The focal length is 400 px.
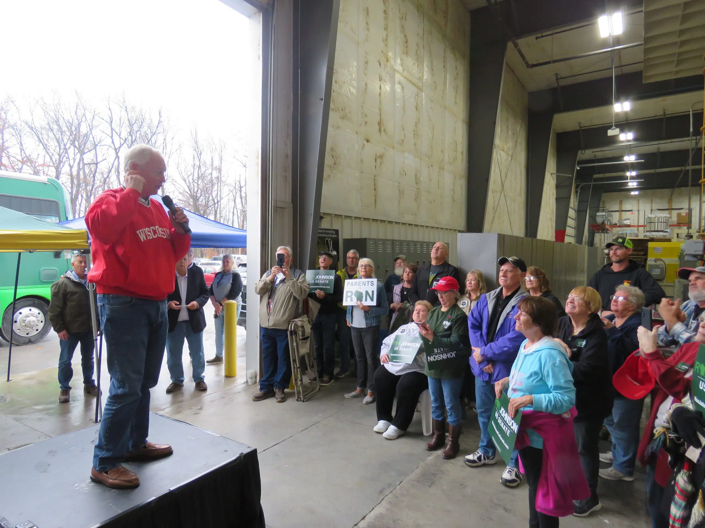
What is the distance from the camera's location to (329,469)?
128 inches

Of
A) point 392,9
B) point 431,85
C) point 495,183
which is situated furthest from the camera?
point 495,183

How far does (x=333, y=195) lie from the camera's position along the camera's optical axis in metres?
6.43

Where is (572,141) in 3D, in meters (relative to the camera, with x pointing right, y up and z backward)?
(10.32, 5.74, -18.83)

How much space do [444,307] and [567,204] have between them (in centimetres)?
1882

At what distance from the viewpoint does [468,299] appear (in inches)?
168

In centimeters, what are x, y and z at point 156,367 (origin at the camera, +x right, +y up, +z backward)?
(-104, -55, -212)

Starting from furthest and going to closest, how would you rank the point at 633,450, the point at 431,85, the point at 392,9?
the point at 431,85 → the point at 392,9 → the point at 633,450

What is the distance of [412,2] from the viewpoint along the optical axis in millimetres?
8148

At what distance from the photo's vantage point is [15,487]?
192cm

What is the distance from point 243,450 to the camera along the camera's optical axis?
233 centimetres

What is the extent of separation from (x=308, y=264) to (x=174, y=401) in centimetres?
239

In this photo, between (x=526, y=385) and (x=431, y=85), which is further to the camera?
(x=431, y=85)

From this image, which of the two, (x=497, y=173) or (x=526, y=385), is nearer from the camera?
(x=526, y=385)

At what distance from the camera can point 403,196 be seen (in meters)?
8.30

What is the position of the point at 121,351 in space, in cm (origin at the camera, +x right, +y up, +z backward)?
(-110, -42, -191)

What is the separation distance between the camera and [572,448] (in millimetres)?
2018

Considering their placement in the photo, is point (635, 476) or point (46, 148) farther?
point (46, 148)

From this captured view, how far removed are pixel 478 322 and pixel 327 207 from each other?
358cm

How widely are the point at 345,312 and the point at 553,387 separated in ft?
12.7

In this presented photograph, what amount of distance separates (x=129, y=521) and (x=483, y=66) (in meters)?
11.8

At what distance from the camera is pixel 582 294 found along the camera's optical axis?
104 inches

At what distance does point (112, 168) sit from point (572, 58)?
15.1 metres
